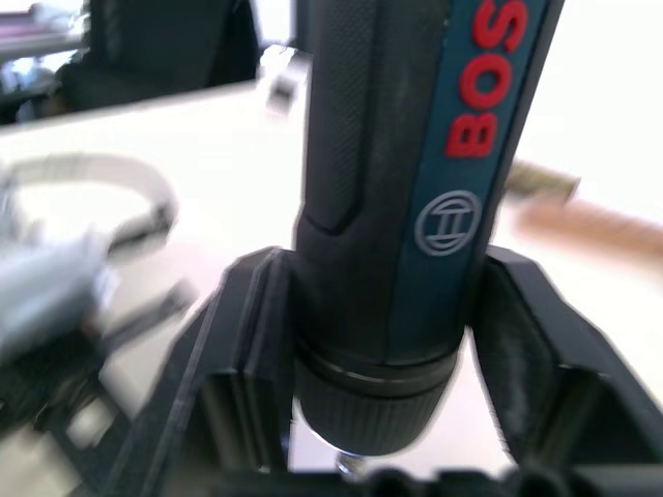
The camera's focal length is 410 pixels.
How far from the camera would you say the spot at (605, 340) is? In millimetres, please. The spot at (605, 340) sits 63 mm from the camera.
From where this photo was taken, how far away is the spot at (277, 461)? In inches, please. Looking through the camera, the spot at (277, 461) is about 2.6 in away.
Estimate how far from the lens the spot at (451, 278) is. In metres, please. Relative to the camera, the spot at (451, 278) sits at a depth of 0.069 m.
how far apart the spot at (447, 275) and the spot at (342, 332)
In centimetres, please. A string stretched from the spot at (447, 275) to the spot at (342, 332) would measure 2.1 cm.
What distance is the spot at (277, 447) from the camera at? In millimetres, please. Seen from the camera, the spot at (277, 447) lies at a depth of 64 mm.
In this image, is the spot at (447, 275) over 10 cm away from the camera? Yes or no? no
